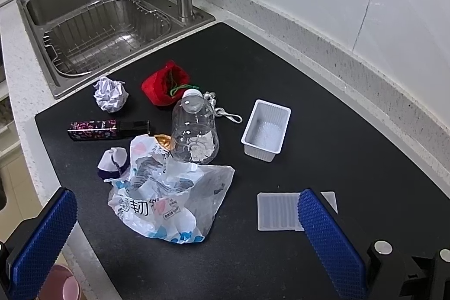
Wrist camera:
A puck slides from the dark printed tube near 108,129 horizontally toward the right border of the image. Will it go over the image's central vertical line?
Yes.
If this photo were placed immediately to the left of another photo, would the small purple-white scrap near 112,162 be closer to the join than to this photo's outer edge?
No.
